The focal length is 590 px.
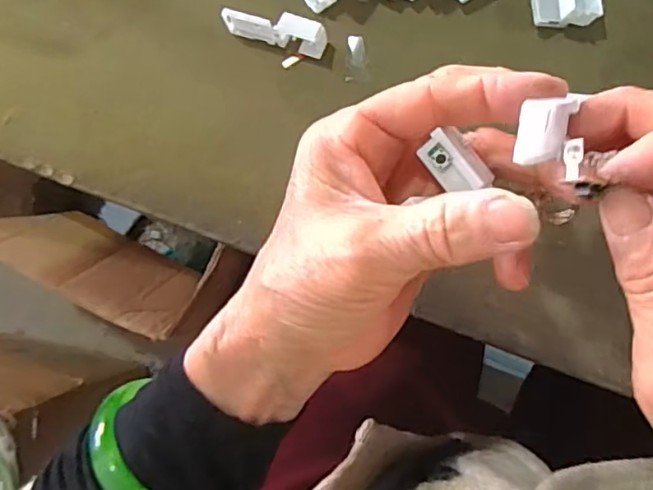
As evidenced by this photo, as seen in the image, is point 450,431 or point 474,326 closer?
point 474,326

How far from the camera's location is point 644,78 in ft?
0.92

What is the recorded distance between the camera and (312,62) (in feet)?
1.04

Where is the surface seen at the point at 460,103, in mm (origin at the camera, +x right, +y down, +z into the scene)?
(46, -48, 191)

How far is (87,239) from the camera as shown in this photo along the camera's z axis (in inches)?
34.20

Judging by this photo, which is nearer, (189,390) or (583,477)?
(189,390)

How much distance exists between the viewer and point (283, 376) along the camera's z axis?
0.23 meters

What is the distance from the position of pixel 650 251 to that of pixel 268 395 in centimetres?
14.6

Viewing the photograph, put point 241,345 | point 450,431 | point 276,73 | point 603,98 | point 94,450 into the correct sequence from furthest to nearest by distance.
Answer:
1. point 450,431
2. point 276,73
3. point 94,450
4. point 241,345
5. point 603,98

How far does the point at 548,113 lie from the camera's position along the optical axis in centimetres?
17.9

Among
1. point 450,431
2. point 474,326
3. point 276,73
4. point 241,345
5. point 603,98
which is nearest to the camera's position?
point 603,98

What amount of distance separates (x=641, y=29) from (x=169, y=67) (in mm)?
258

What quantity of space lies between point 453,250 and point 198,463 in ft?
0.46

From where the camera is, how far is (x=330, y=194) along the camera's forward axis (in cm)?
19.8

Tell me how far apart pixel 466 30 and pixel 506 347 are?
0.551 ft

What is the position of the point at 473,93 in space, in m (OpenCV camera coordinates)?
(0.049, -0.051, 0.188)

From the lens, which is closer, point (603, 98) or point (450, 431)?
point (603, 98)

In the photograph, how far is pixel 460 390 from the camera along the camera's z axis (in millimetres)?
399

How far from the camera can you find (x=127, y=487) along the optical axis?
0.829 feet

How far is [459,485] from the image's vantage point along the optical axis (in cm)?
32.1

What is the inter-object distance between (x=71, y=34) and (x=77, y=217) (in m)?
0.60

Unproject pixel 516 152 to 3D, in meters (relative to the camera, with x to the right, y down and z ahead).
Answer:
(0.059, -0.029, 0.174)

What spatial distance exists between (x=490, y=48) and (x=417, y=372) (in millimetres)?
192
